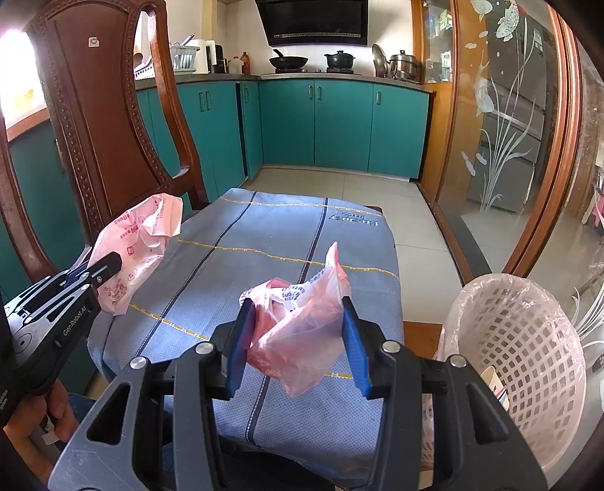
Verify: pixel (x=426, y=127) has smaller depth from the camera than pixel (x=227, y=335). Reply YES or NO.
=> NO.
What depth would a depth sensor at the camera report for pixel (x=329, y=146)?
=> 1.65 m.
Could you tell me how far apart pixel (x=293, y=72) and pixel (x=227, y=335) really are?
=> 1.98 m.
Does pixel (x=293, y=72) sit beyond the 0.6 m mark from the camera? Reply YES or NO.
=> YES.
Guess how far pixel (x=415, y=202) is from the lens.
=> 1.43 m.
Could you estimate how far pixel (x=353, y=412) is from the camera?
=> 0.17 m.
In three-dimensional space, how far apart are pixel (x=415, y=202) and pixel (x=313, y=240)?
=> 1.33 m.
